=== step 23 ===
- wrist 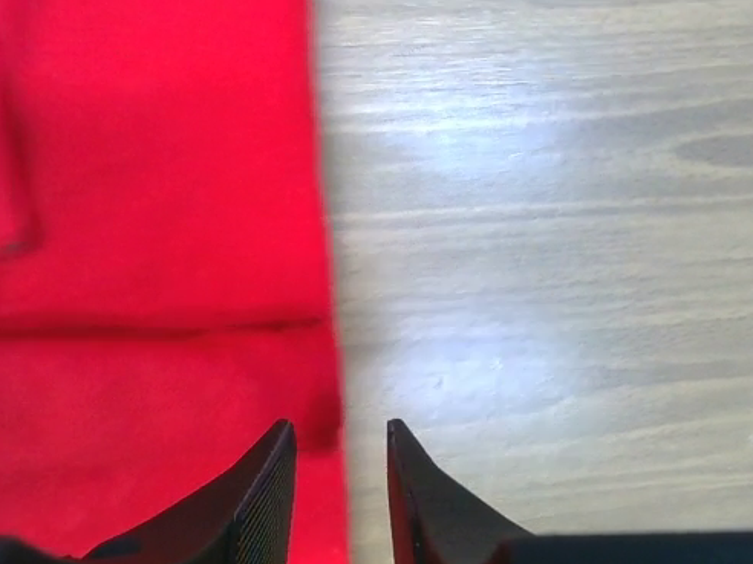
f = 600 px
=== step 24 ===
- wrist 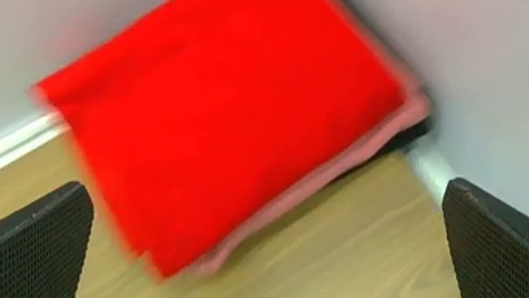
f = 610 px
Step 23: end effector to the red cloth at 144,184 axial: 6.5cm
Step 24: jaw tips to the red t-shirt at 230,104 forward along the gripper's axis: 23.1cm
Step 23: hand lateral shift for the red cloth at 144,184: left 5.5cm
